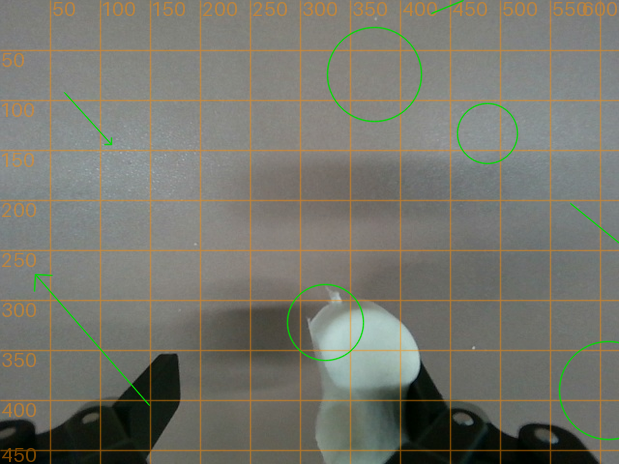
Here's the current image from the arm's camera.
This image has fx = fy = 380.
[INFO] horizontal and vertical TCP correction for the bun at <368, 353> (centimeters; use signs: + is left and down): -3.0, -2.4
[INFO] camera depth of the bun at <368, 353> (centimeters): 13.1
